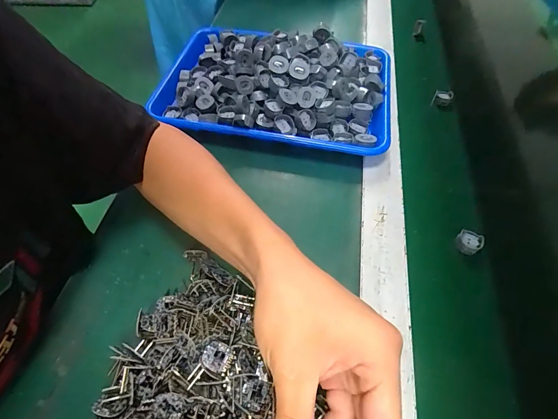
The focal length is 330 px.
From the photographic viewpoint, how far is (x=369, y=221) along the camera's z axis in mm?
381

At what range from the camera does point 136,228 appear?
372 millimetres

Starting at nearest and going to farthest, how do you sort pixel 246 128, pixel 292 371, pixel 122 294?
1. pixel 292 371
2. pixel 122 294
3. pixel 246 128

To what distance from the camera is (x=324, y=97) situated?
465mm

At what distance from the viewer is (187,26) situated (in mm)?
851

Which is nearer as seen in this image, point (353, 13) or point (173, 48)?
point (353, 13)

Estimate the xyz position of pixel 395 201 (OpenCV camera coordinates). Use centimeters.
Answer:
(14.3, -0.9, 39.9)

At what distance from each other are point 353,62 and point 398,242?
0.293 metres

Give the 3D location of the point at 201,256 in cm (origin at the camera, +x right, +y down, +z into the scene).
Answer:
(-8.2, 4.9, 34.2)

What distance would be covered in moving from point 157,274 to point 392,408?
26.0 centimetres

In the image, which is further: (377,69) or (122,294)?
(377,69)

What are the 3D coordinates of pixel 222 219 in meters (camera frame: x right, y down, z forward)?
(-0.043, 0.008, 0.246)

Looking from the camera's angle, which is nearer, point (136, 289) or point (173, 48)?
point (136, 289)

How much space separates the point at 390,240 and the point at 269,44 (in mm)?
357

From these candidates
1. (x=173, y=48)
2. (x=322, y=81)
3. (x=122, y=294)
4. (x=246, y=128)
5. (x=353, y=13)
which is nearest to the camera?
(x=122, y=294)

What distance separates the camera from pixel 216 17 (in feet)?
2.486

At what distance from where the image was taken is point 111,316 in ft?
1.028

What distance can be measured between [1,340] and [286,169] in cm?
32.5

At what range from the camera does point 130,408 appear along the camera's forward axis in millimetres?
262

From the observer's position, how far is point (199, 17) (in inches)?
31.13

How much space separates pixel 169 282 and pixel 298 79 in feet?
1.033

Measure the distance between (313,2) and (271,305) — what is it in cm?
79.4

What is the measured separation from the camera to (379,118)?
458mm
